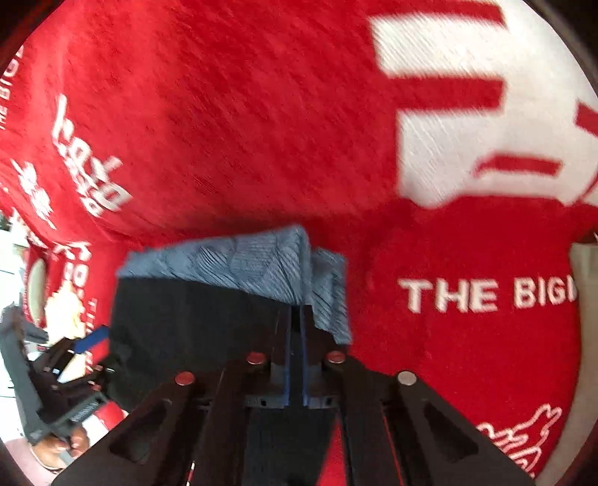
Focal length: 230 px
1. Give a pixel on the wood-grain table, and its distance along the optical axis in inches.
I don't see a wood-grain table.
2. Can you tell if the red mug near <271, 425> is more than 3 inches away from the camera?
I don't see any red mug in this image.
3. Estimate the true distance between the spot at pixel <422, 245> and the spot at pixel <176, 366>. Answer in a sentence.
Measured point to point, the spot at pixel <422, 245> and the spot at pixel <176, 366> are 9 inches apart.
